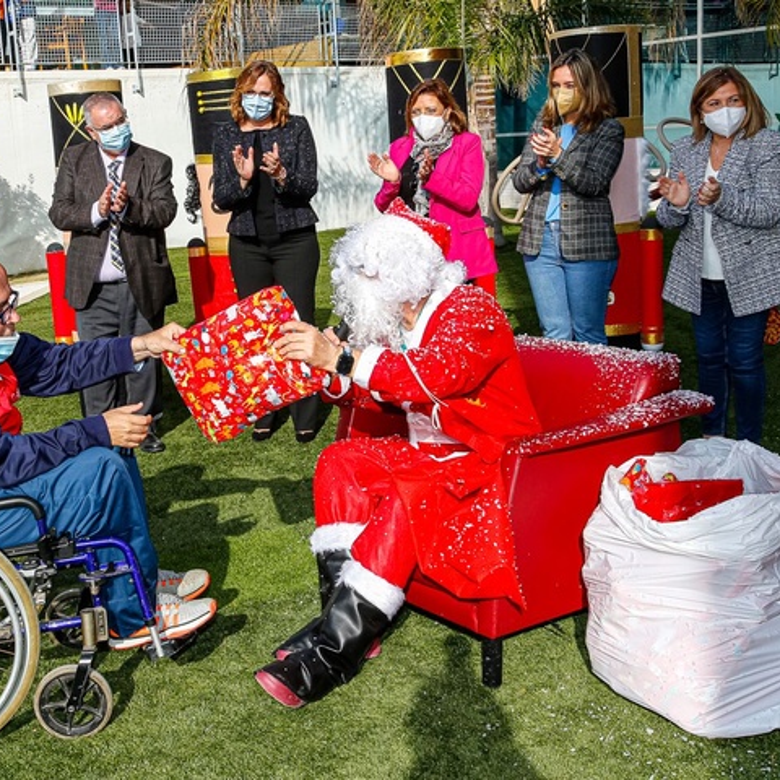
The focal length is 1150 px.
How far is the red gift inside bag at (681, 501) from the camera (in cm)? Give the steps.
Endpoints: (632, 497), (743, 492)
True span ≈ 31.5 cm
Apparent span = sqrt((743 - 632)^2 + (497 - 492)^2) = 111 px
Depth = focal length * true span / apparent span = 1150 * 31.5 / 111 = 326.4 cm
